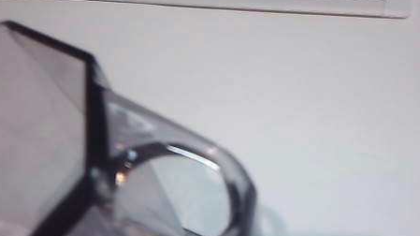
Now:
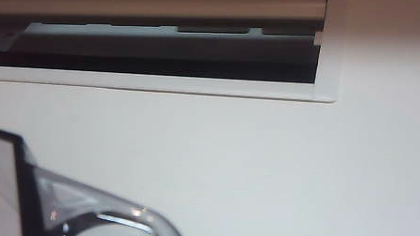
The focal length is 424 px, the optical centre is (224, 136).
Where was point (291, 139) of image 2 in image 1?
[359, 56]
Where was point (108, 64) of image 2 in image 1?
out of view
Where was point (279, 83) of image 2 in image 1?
out of view
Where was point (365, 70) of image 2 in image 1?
out of view
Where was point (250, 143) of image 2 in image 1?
[314, 61]
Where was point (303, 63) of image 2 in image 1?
out of view
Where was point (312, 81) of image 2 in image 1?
out of view
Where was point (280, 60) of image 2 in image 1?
out of view
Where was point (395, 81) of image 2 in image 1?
out of view
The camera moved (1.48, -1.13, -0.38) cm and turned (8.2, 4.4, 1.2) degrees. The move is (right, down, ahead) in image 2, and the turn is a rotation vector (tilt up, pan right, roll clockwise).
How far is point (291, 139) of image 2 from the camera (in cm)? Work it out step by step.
Same point in image 1: (359, 56)
Lens distortion: small
Corrected for the turn = (359, 56) rotated by (-8.2, -4.4, -1.2) degrees = (321, 116)
Disparity in x = 321 − 291 = 30 px
Pixels from centre = 321 − 224 = 97 px
Depth = (focal length × move right − pixels from centre × move ahead) ÷ disparity = (424 × 1.48 − 97 × (-0.38)) ÷ 30 = (627.52 − (-36.86)) ÷ 30 = 664.38 ÷ 30 = 22.1 cm
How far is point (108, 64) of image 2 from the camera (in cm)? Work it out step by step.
Same point in image 1: out of view, so can't triangulate
Depth ≈ 29.6 cm
